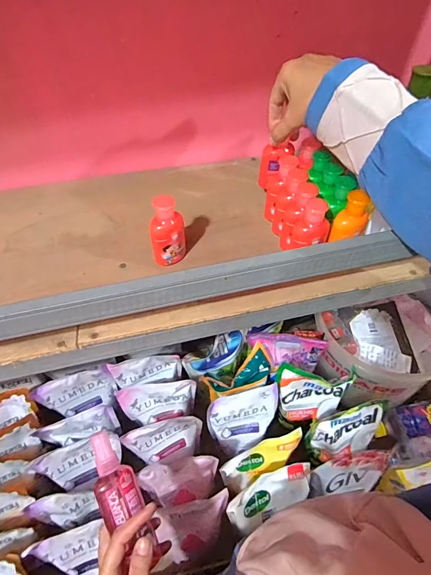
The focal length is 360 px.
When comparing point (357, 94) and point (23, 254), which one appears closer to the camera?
point (357, 94)

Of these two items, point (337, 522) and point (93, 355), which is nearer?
point (337, 522)

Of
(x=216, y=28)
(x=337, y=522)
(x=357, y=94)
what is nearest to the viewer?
(x=337, y=522)

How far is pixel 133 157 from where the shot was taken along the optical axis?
0.556 m

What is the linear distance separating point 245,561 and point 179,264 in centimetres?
31.2

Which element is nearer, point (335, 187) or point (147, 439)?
point (335, 187)

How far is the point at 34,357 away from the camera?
1.215 ft

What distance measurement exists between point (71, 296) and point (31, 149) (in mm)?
324

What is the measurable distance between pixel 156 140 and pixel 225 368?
1.428 ft

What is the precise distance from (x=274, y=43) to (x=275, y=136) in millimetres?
158

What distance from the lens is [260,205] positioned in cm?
51.5

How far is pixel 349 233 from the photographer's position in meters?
0.413

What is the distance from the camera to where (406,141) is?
29.5 centimetres

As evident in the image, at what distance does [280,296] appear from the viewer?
0.414 m

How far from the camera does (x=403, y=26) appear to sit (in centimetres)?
51.8

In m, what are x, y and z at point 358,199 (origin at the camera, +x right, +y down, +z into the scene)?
(0.156, -0.096, 0.389)

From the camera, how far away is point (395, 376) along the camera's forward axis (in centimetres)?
60.8

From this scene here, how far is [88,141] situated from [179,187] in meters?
0.149

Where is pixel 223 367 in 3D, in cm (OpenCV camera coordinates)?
(1.5, 16.0, 71.2)

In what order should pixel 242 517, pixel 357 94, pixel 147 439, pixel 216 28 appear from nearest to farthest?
pixel 357 94
pixel 216 28
pixel 242 517
pixel 147 439

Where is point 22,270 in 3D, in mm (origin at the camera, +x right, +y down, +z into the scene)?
(-244, -22, 451)

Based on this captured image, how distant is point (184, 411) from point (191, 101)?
527 millimetres

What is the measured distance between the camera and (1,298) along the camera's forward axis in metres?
0.420
